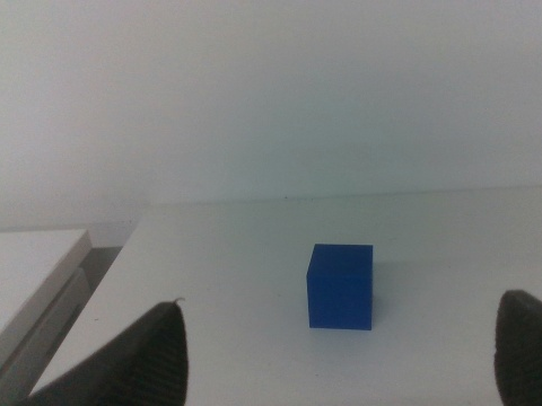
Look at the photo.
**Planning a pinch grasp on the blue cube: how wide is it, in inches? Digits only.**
2.0

